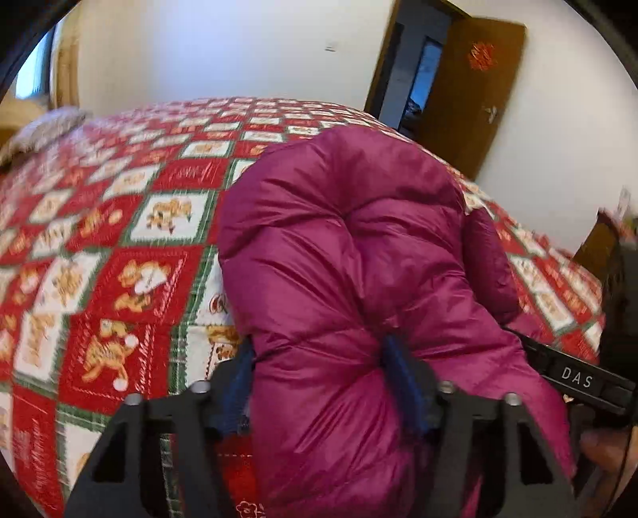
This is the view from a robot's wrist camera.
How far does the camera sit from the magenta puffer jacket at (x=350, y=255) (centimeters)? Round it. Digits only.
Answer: 12
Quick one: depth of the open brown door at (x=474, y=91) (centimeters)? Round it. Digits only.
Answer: 141
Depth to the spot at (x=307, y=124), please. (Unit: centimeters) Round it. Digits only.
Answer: 55
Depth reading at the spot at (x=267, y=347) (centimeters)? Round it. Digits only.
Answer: 10
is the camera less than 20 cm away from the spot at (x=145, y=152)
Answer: No.
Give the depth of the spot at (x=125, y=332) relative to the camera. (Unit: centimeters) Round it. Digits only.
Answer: 12
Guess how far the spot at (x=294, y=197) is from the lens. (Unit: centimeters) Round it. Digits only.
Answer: 13
